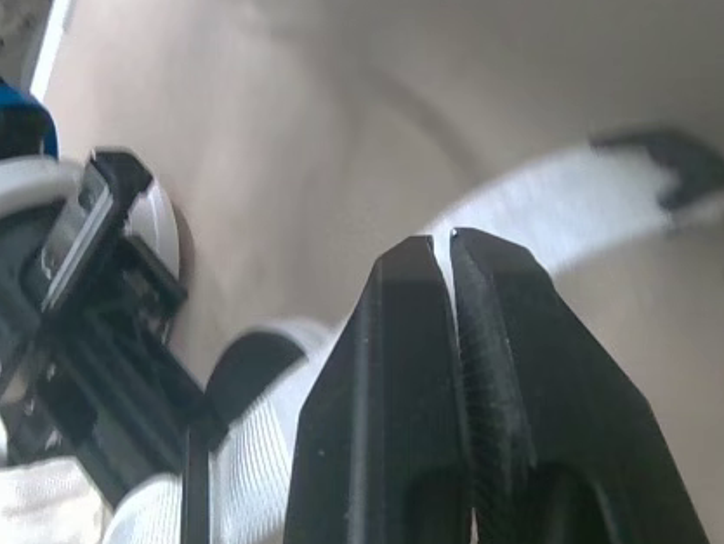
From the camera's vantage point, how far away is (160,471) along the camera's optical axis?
16.0cm

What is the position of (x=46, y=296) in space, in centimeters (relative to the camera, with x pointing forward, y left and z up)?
(16.7, 7.5, -0.5)

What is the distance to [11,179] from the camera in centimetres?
18.1

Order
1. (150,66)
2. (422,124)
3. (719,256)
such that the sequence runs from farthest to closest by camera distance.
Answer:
1. (150,66)
2. (422,124)
3. (719,256)

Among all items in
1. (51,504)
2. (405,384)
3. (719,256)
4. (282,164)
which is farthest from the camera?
(51,504)

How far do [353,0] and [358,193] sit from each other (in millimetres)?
61

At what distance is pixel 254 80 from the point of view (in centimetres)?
24.3

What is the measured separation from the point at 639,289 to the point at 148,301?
135 mm

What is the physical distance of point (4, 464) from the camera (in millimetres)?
270

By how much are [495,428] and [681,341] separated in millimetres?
53

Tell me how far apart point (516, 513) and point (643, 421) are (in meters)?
0.01

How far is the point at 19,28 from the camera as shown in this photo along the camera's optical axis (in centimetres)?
21.0

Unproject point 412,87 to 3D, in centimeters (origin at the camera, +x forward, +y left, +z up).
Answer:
(16.7, -1.3, 4.6)

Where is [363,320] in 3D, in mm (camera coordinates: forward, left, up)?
(74, 0, -5)

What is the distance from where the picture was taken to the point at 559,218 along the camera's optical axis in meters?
0.10

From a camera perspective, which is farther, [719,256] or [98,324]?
[98,324]

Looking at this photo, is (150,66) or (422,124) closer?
(422,124)

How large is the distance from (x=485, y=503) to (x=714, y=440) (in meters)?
0.05

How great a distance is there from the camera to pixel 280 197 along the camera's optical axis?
215 millimetres

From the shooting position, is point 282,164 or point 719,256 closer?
point 719,256

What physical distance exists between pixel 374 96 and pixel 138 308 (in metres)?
0.09

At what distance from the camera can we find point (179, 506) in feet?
0.41

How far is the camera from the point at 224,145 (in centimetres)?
25.7
